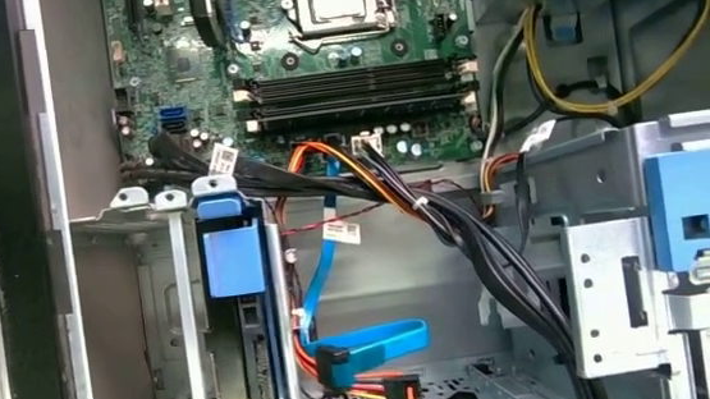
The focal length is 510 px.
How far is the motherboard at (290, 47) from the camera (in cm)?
34.2
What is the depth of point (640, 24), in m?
0.333
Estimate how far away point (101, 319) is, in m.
0.272
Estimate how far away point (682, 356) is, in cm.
20.2
